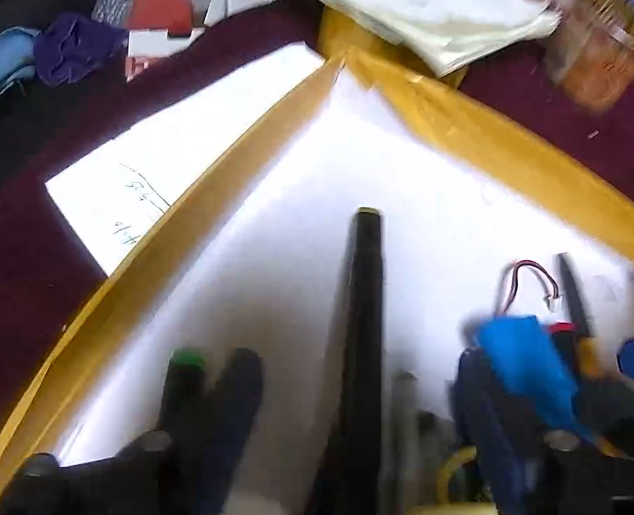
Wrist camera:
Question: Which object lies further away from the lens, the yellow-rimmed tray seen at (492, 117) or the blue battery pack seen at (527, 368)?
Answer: Looks like the yellow-rimmed tray.

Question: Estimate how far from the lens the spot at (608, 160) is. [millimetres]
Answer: Approximately 272 mm.

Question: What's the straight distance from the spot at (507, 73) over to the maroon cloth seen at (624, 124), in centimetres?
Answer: Just about 13.0 cm.

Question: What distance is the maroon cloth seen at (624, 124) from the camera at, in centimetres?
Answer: About 30.6 cm.

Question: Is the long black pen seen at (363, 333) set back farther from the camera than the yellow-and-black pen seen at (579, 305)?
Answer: No

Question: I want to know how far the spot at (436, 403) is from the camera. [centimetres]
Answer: Its depth is about 15.7 cm.

